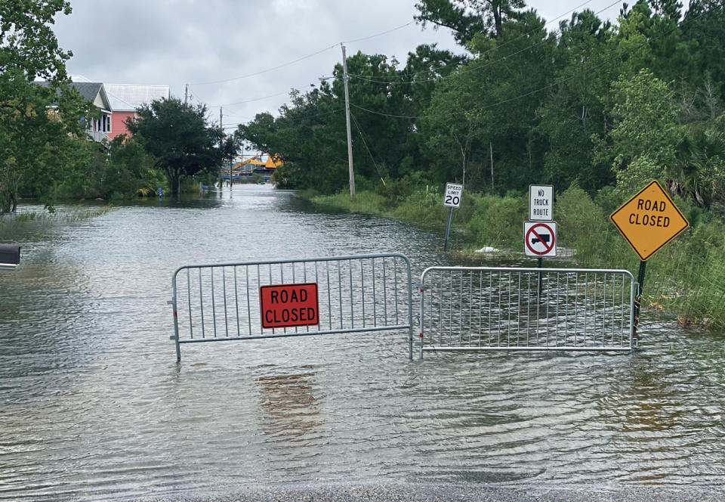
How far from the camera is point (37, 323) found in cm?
1134

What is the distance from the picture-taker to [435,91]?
6234cm

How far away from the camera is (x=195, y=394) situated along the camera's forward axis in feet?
25.3

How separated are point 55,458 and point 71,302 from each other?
772cm

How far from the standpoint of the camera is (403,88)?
6931 centimetres

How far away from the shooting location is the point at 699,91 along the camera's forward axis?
38.2 meters

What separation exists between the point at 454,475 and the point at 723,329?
658 centimetres

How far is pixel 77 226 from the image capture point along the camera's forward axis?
102 ft

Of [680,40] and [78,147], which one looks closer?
[78,147]

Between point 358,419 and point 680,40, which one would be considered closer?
point 358,419

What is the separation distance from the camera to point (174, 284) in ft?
29.6

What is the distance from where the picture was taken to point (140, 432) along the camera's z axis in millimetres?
6555

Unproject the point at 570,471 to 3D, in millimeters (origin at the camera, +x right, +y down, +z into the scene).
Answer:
(1432, 1515, 5652)

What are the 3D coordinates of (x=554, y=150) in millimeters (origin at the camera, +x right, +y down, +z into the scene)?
(10429, -5470, 44562)

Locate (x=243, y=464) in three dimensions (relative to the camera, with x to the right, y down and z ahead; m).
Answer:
(-0.84, 1.51, 5.82)

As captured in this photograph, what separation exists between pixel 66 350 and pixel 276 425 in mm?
4026

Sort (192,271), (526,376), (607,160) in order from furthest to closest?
(607,160), (192,271), (526,376)

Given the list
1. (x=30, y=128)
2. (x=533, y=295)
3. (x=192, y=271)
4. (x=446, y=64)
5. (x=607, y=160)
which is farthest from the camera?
(x=446, y=64)

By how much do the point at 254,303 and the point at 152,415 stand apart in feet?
20.6

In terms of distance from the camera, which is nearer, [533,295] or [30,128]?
[533,295]

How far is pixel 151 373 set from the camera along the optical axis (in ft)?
28.0

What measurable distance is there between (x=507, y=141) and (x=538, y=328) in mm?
44610

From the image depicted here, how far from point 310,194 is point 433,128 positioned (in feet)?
57.3
